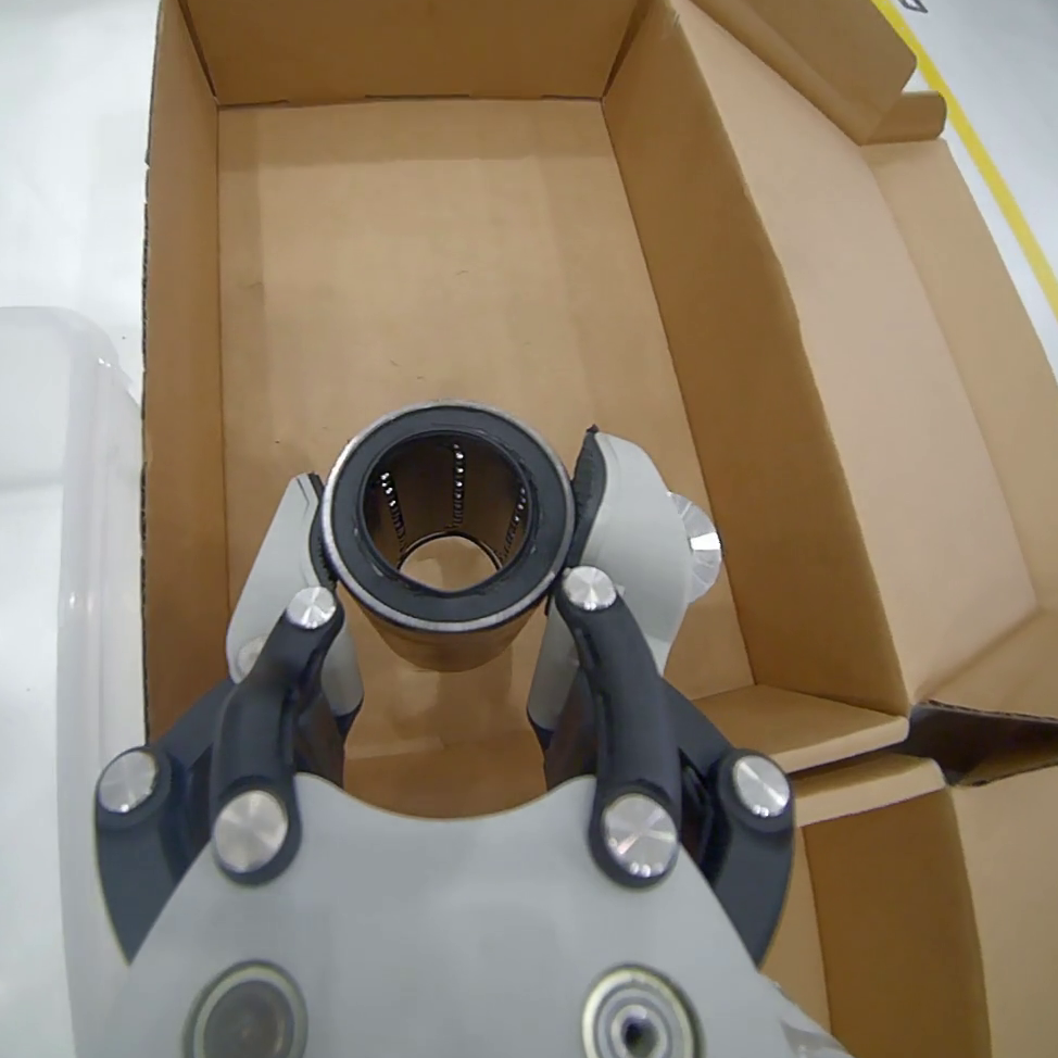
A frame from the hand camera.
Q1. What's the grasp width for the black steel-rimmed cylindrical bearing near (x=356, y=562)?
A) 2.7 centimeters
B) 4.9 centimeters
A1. B

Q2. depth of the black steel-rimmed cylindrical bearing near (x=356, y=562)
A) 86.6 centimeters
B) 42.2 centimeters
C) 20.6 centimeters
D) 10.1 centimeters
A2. D

